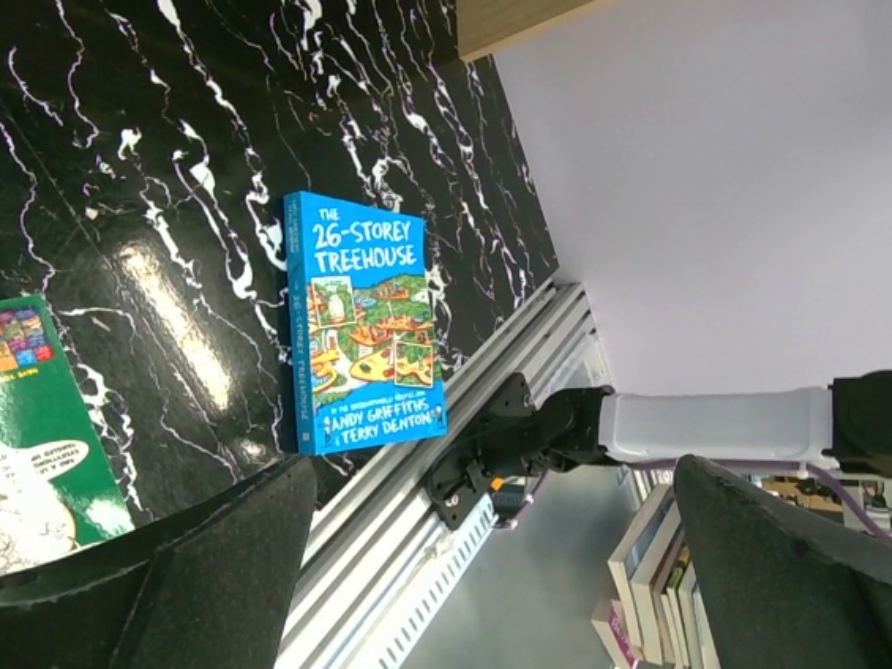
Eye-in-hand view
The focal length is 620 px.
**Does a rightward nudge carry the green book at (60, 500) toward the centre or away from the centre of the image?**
toward the centre

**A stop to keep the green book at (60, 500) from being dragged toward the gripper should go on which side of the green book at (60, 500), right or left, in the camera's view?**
right

